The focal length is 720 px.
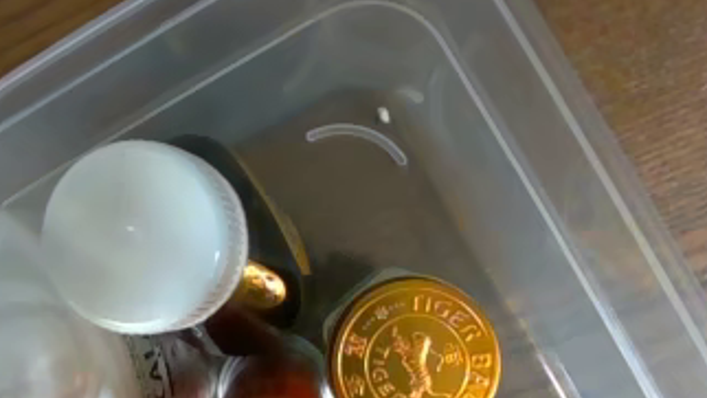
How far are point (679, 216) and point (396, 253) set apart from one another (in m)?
0.086

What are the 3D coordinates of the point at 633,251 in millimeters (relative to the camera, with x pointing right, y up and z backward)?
(84, -17, -224)

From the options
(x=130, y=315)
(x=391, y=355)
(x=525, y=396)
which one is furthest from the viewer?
(x=525, y=396)

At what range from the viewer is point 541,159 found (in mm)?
226

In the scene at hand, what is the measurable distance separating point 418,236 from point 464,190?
0.020m

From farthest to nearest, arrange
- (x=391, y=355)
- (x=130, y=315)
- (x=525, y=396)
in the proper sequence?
(x=525, y=396) > (x=391, y=355) > (x=130, y=315)

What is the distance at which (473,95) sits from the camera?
228 millimetres

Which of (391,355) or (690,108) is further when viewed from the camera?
(690,108)

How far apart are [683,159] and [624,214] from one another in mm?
24

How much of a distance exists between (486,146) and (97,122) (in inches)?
4.81

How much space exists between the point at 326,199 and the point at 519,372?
0.080 metres

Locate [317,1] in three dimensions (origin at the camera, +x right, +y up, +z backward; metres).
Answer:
(-0.012, 0.061, -0.230)

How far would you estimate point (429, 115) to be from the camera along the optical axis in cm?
22.7

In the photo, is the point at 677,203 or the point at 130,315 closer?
the point at 130,315

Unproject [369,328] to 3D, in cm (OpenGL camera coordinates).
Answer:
(0.4, -3.0, -16.3)

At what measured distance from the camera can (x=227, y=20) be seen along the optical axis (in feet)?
0.750

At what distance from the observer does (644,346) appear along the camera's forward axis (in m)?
0.221

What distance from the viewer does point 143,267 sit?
106 mm

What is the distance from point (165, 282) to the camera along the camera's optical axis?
106 mm

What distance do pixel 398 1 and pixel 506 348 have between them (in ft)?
0.367

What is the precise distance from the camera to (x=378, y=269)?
221 millimetres

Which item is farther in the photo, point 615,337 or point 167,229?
point 615,337

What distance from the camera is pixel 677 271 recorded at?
22.4cm
